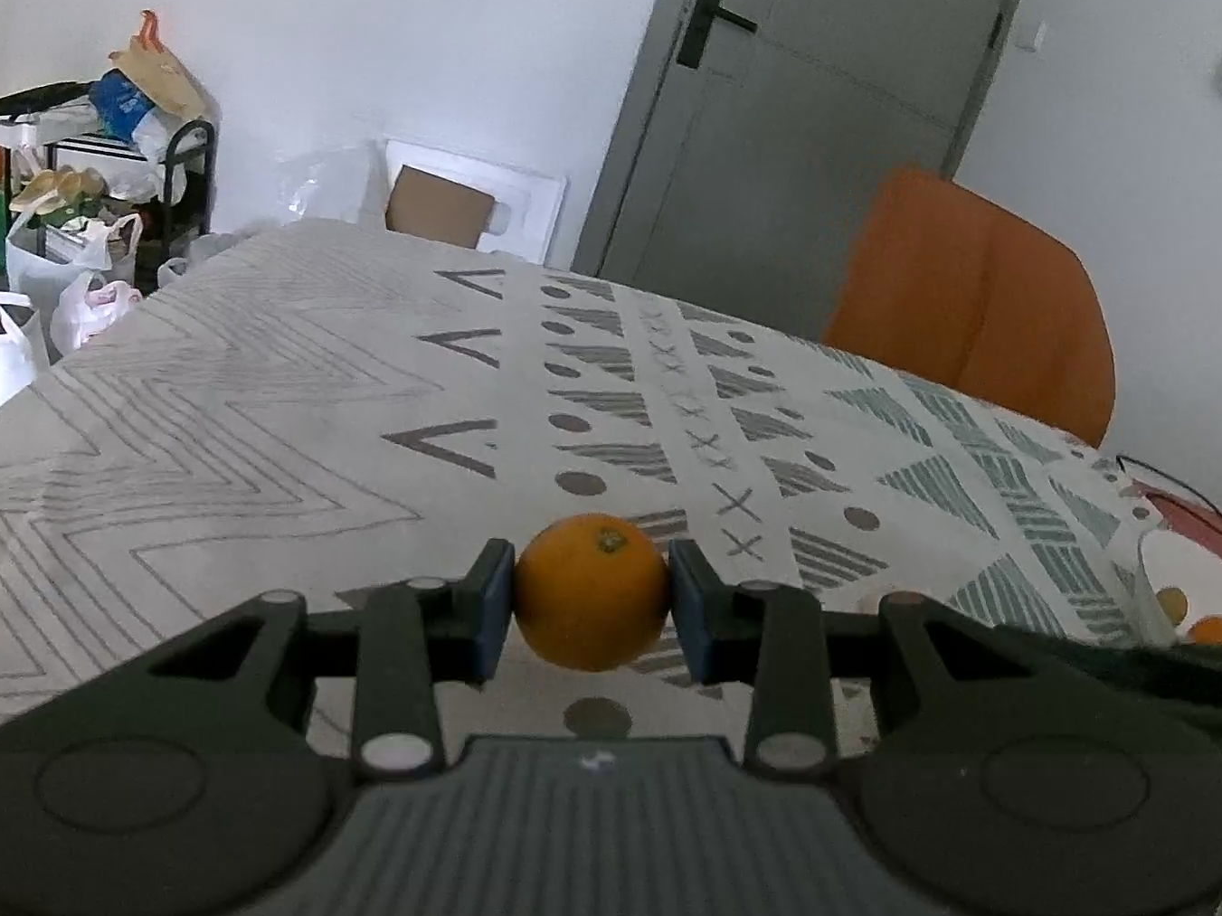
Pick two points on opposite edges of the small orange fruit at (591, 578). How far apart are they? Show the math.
True size: about 3.4 cm
Edges: (591, 514), (591, 671)
Size in pixels = 671 - 514 = 157 px
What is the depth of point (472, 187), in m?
1.552
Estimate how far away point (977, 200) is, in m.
0.731
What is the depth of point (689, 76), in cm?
145.1
